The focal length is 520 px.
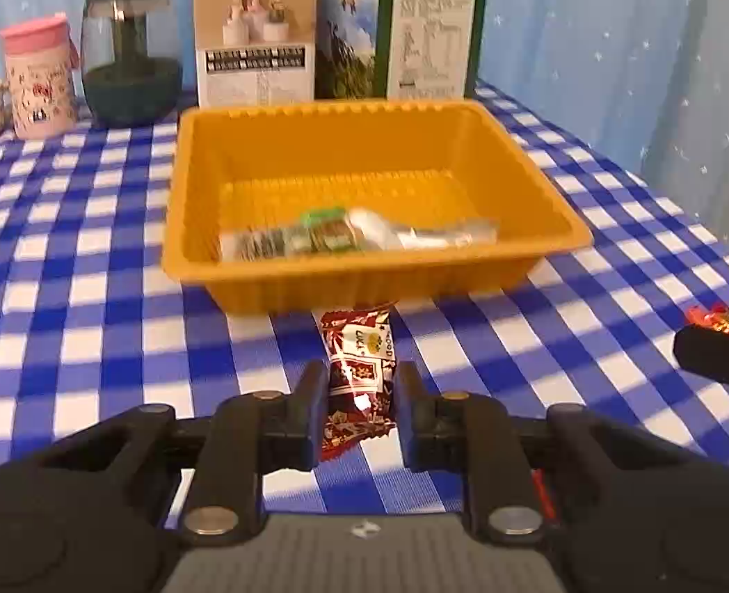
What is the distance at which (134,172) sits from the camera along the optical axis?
46.2cm

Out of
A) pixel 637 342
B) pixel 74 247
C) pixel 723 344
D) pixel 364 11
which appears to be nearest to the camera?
pixel 723 344

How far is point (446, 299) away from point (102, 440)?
0.298 metres

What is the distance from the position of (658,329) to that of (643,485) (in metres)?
0.336

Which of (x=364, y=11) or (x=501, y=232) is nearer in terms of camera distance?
(x=501, y=232)

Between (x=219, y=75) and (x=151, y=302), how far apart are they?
30.6cm

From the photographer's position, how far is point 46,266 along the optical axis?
345mm

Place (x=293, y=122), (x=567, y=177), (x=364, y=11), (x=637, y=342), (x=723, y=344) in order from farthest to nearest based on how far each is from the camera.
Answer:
(x=567, y=177) > (x=364, y=11) > (x=293, y=122) > (x=637, y=342) > (x=723, y=344)

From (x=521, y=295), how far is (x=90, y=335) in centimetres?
30.1

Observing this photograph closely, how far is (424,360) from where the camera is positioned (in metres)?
0.319

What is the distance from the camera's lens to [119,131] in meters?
0.534

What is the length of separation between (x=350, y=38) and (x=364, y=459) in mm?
440

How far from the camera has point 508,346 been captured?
0.331 m

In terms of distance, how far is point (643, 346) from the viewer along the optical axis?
335 millimetres

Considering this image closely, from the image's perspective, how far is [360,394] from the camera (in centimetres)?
15.1

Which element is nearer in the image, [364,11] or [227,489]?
[227,489]

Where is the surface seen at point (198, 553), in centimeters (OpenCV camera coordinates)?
(-2.0, 3.2, 5.6)

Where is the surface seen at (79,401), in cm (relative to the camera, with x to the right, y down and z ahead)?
(-16.5, 6.5, 26.7)

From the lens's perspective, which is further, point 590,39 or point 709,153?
point 709,153

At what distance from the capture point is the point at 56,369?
0.921 feet

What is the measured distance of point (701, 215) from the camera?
100.9 centimetres

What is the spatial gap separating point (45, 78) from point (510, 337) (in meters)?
0.565

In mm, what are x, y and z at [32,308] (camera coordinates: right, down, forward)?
(-234, 14, 314)
